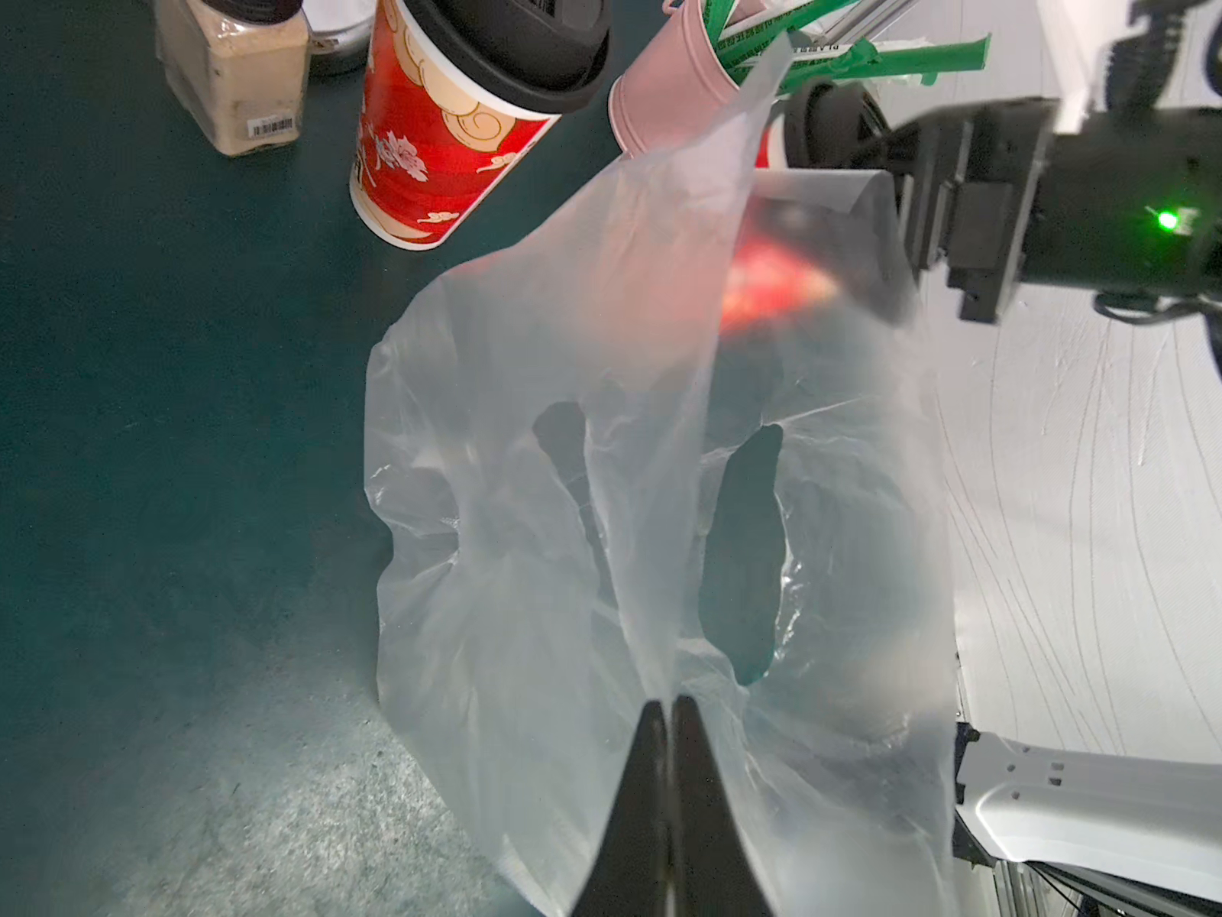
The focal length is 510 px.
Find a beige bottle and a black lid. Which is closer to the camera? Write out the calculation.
Beige bottle: pixel (227, 46), depth ≈ 20.3 cm
Black lid: pixel (528, 49), depth ≈ 17.9 cm
Compare the depths: 17.9 < 20.3
Answer: black lid
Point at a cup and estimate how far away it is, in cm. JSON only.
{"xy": [477, 68], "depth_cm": 17.7}
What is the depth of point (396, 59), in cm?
19.5
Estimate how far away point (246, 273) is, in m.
0.261
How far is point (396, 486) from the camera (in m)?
0.284
